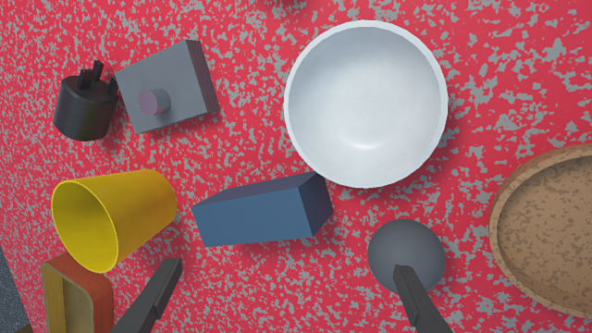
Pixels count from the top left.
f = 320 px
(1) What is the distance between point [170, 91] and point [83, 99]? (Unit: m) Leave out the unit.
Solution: 0.076
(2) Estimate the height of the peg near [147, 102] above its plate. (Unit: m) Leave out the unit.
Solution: 0.013
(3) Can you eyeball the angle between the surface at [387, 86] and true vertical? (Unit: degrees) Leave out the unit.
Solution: 90
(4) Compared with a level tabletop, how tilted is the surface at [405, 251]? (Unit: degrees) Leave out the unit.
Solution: 38
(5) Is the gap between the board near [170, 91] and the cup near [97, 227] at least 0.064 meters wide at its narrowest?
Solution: No.
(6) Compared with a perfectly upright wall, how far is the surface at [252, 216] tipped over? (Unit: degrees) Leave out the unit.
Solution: 90
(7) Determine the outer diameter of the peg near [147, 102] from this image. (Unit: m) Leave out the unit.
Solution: 0.019
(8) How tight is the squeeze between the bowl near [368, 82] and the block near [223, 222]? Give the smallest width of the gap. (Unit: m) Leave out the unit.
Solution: 0.009
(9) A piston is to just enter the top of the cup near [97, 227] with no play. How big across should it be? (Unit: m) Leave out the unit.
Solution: 0.072
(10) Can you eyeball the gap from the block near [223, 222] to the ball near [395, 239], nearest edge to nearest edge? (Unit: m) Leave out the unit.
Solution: 0.030
